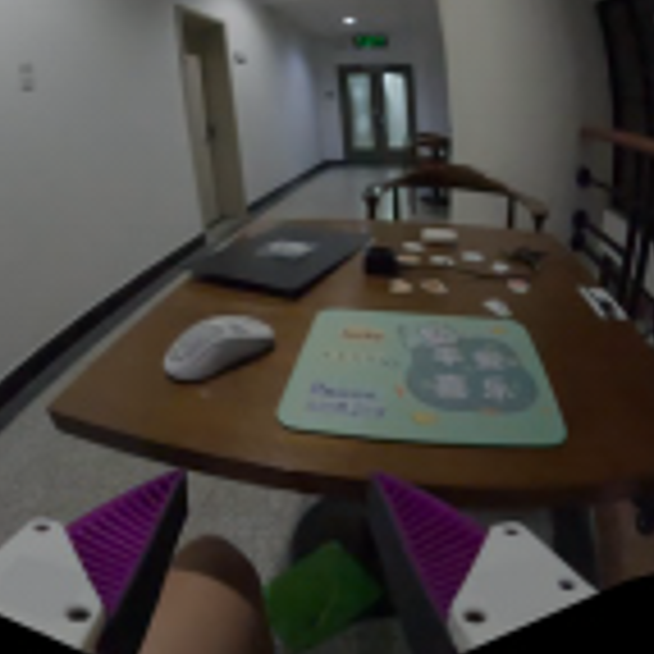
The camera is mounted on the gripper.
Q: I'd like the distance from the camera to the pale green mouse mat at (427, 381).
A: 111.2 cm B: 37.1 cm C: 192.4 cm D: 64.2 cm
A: B
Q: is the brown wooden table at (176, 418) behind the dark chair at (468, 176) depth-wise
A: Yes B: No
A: B
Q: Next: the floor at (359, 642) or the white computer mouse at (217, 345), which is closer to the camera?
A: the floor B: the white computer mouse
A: B
